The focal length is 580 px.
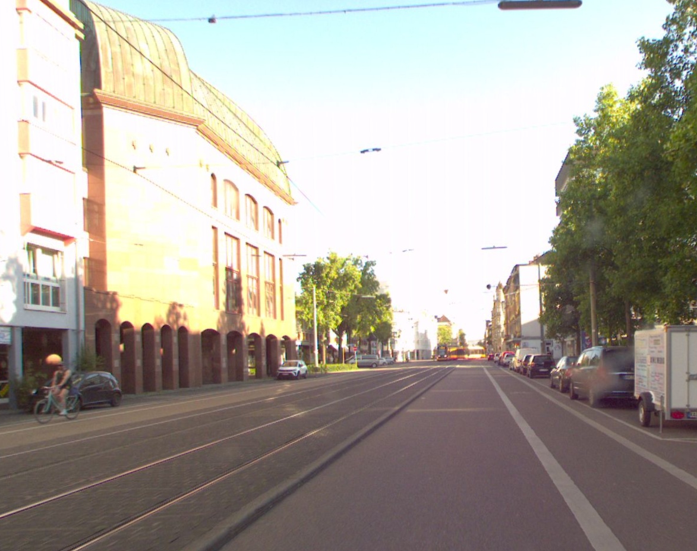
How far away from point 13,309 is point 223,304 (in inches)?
702

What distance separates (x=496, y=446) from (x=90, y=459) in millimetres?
6431

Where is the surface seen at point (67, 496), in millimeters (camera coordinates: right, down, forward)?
(-3078, 2478, 6937)

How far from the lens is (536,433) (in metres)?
10.3

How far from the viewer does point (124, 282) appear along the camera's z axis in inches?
1390

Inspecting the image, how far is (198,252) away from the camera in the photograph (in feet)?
126

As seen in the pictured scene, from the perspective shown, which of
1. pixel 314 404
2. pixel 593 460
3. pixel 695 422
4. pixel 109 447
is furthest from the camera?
pixel 314 404

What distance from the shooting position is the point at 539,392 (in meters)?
21.9

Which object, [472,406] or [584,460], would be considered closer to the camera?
[584,460]

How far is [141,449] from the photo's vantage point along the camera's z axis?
10298mm

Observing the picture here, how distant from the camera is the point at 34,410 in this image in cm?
2240

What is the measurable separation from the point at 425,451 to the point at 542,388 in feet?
55.1

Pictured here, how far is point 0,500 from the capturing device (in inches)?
271

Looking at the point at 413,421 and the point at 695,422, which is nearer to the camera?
the point at 695,422

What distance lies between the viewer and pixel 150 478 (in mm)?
7626

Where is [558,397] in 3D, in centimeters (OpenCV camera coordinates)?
(741, 418, 1894)

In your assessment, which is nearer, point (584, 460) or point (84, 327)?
point (584, 460)

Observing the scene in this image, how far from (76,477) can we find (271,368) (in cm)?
5064

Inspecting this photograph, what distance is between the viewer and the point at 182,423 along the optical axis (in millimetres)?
14478

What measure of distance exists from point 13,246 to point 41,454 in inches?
630

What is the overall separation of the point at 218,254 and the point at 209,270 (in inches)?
71.1

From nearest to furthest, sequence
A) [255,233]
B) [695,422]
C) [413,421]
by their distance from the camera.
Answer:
1. [695,422]
2. [413,421]
3. [255,233]

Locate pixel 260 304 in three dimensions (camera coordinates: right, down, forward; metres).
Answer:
(-6.50, 2.41, 47.92)
